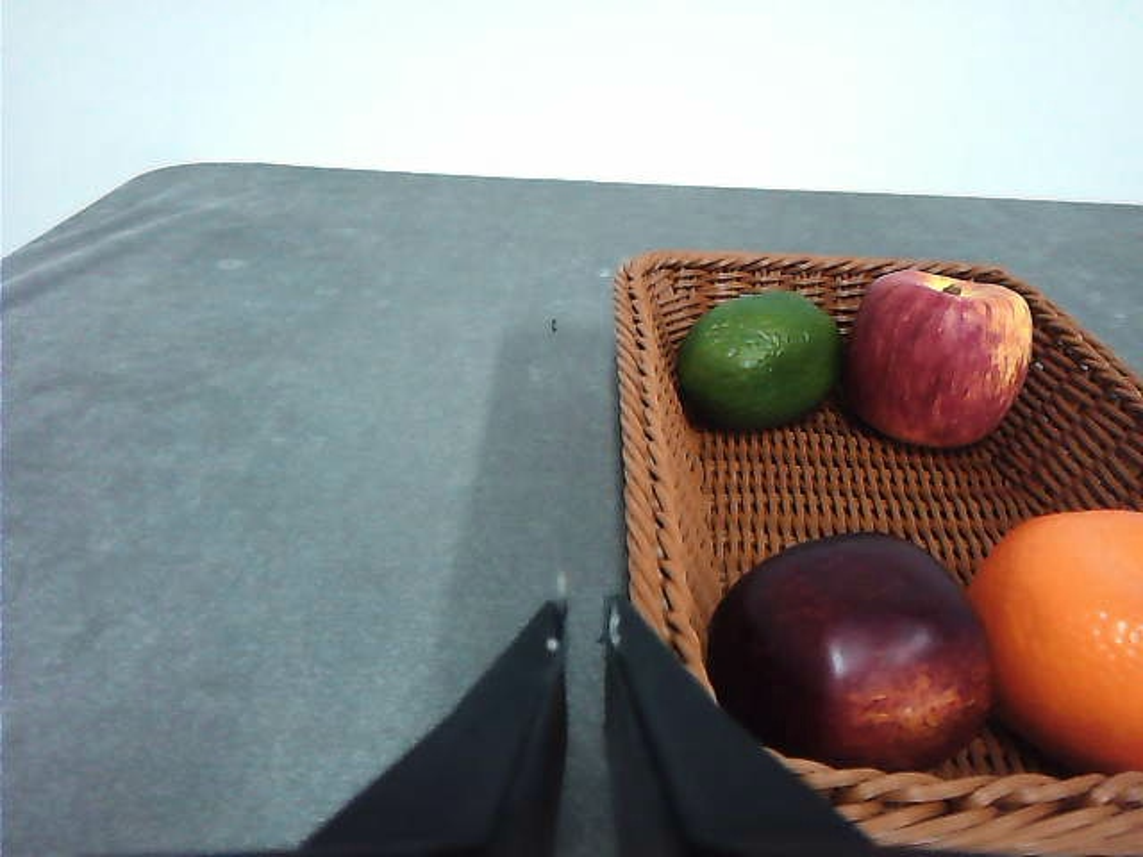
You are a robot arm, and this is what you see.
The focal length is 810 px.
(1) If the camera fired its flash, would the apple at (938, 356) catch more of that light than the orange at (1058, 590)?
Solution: no
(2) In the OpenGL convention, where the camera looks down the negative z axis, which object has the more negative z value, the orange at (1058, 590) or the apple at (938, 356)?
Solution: the apple
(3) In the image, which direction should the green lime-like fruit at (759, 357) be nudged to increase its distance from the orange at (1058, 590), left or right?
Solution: left
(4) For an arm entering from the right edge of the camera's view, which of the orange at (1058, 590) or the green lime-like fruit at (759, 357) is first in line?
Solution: the orange
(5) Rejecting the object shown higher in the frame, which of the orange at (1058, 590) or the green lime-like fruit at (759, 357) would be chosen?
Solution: the orange
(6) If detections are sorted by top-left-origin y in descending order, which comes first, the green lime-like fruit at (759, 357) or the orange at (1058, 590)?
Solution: the orange
